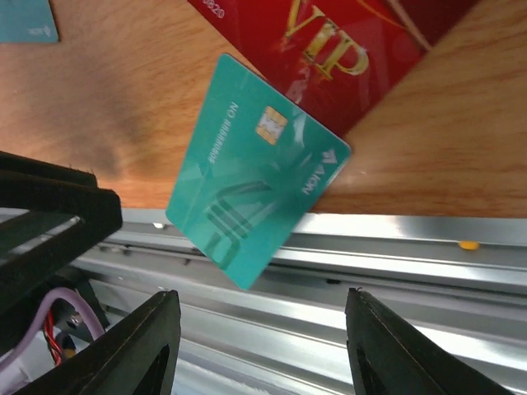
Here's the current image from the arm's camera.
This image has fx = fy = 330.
**left/right + up/down from the gripper axis to the teal VIP card @ (260, 162)**
0.1 cm left / 3.2 cm up

**How far sideways must you move the gripper to be aligned with the red VIP card @ (333, 55)?**
1.9 cm right

**For a straight-on approach to the blue VIP card @ (26, 20), what lateral and vertical repositioning does the gripper need first?**
11.3 cm left / 8.1 cm up

**How far is the red VIP card @ (333, 55) from the tool's pointing line, up or down, in the wrist camera image?**
6.8 cm up

**Along the gripper's axis, how far is the teal VIP card @ (260, 162) ahead of the jaws?**
about 3.8 cm

